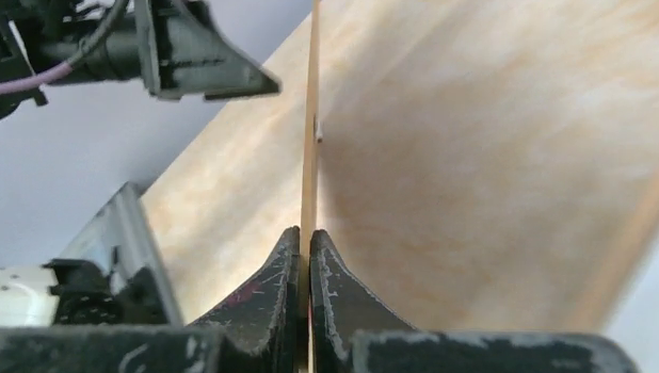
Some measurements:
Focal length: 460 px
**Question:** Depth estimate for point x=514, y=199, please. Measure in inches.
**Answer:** approx. 16.5 inches

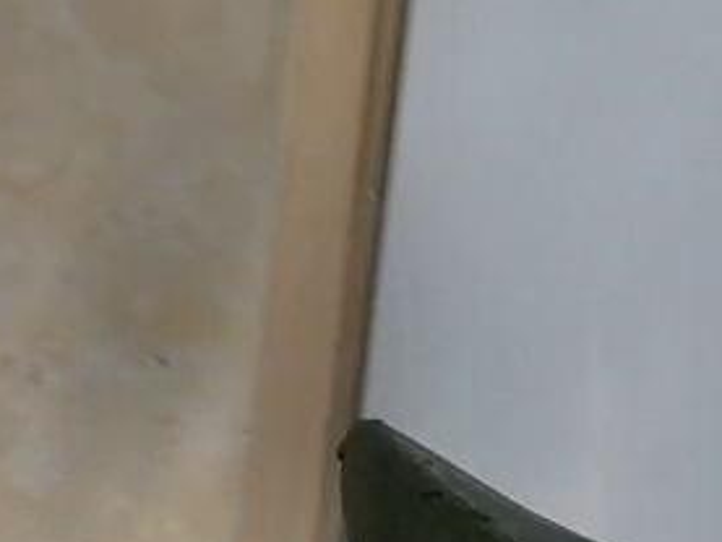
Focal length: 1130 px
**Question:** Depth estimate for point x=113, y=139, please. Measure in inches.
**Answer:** approx. 9.4 inches

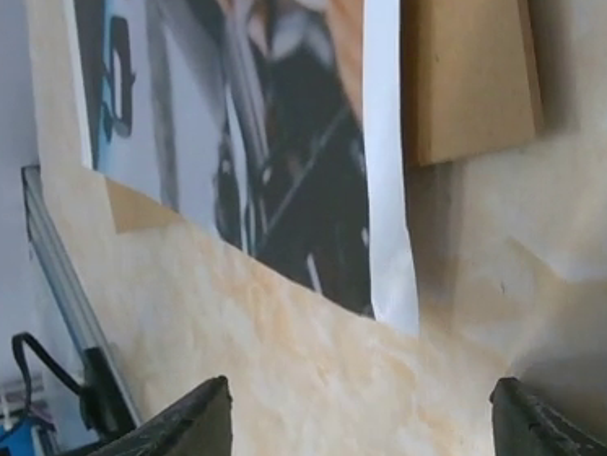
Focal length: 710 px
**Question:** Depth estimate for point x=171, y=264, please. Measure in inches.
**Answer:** approx. 13.2 inches

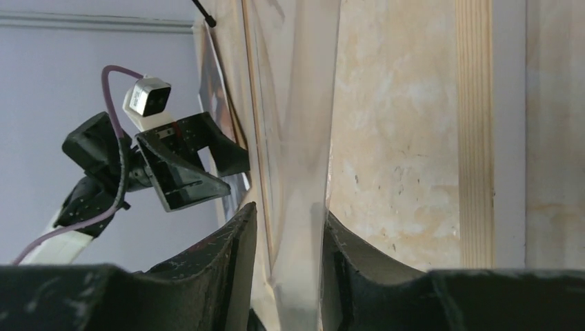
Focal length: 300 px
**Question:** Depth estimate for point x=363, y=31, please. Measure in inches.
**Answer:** approx. 7.9 inches

